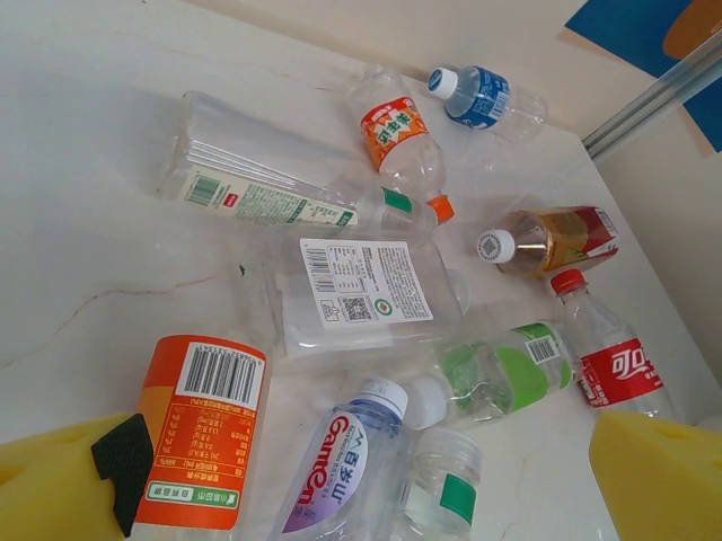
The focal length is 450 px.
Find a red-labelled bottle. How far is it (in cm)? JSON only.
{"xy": [604, 361], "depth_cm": 38.7}
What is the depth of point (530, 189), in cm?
56.2
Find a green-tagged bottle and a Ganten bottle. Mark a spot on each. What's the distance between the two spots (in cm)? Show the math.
Green-tagged bottle: at (446, 486), depth ≈ 24.4 cm
Ganten bottle: at (340, 462), depth ≈ 21.7 cm
Gap across the image ≈ 6.3 cm
Depth gap = 24.4 − 21.7 = 2.7 cm
Total distance = √(gap across the image² + depth gap²) = √(6.3² + 2.7²) = 6.9 cm
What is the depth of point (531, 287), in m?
0.458
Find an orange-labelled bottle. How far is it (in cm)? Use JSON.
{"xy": [197, 433], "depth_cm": 18.1}
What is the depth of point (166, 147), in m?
0.310
